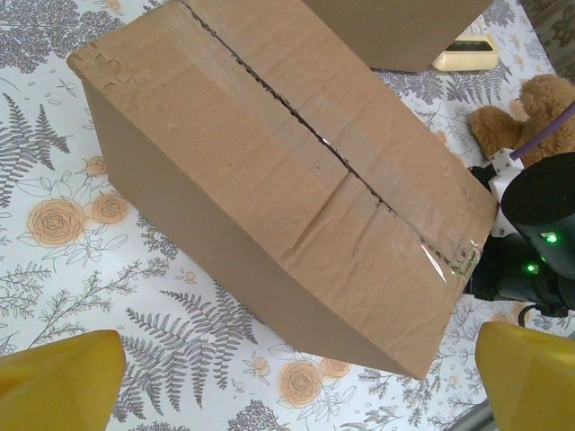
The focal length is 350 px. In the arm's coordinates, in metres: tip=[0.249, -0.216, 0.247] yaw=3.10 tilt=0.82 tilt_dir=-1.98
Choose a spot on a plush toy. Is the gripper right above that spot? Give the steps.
Plush toy: pixel (545, 96)
Spot straight below the gripper: (200, 329)
Gap right in the picture: about 0.346 m
Gap up in the picture: about 0.243 m
Picture right, in the arm's axes = (cos(yaw), sin(yaw)) = (cos(3.10), sin(3.10)) = (-0.999, 0.042)
Picture up, in the arm's axes = (-sin(yaw), cos(yaw)) = (-0.042, -0.999)
Move = gap right * picture right + gap up * picture up = 0.346 * (-0.999, 0.042) + 0.243 * (-0.042, -0.999) = (-0.356, -0.228) m
New position = tip + move = (0.249, -0.216) + (-0.356, -0.228) = (-0.107, -0.444) m
Distance to move = sqrt((-0.356)^2 + (-0.228)^2) = 0.423 m
Lined up (within 0.02 m)? 0.423 >= 0.02, so no
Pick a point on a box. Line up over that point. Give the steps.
Box: pixel (248, 134)
Spot straight below the gripper: (200, 329)
Gap right in the picture: about 0.000 m
Gap up in the picture: about 0.098 m
Picture right, in the arm's axes = (cos(yaw), sin(yaw)) = (cos(3.10), sin(3.10)) = (-0.999, 0.042)
Picture up, in the arm's axes = (-sin(yaw), cos(yaw)) = (-0.042, -0.999)
Move = gap right * picture right + gap up * picture up = 0.000 * (-0.999, 0.042) + 0.098 * (-0.042, -0.999) = (-0.004, -0.098) m
New position = tip + move = (0.249, -0.216) + (-0.004, -0.098) = (0.245, -0.314) m
Distance to move = sqrt((-0.004)^2 + (-0.098)^2) = 0.098 m
Lined up already (within 0.02 m)? 0.098 >= 0.02, so no
